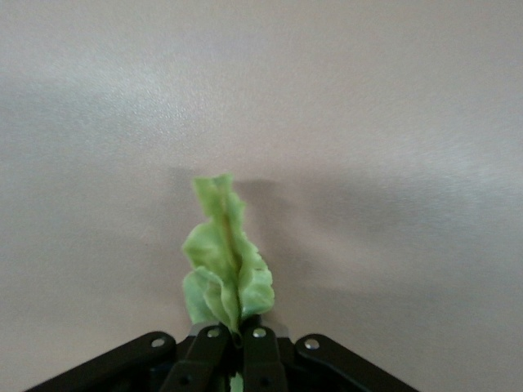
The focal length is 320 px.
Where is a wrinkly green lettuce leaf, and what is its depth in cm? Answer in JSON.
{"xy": [222, 260], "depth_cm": 14.1}
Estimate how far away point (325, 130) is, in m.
0.168
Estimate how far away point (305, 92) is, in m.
0.166
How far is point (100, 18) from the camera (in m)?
0.163
